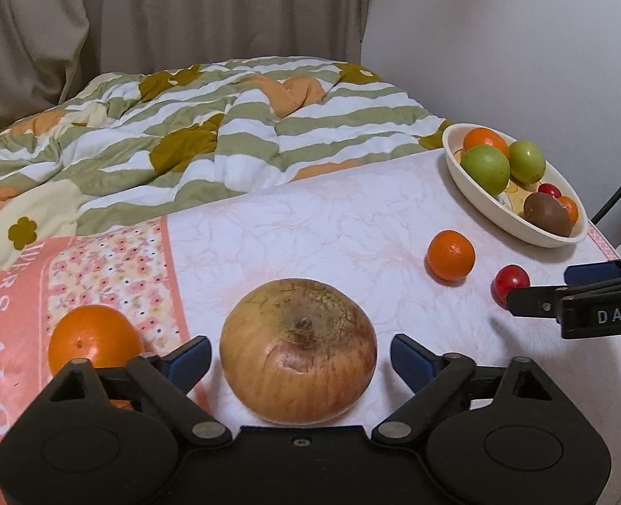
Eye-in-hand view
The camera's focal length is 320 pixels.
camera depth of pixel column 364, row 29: 43 inches
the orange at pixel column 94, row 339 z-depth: 5 inches
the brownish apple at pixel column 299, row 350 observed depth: 5 inches
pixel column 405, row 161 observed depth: 13 inches
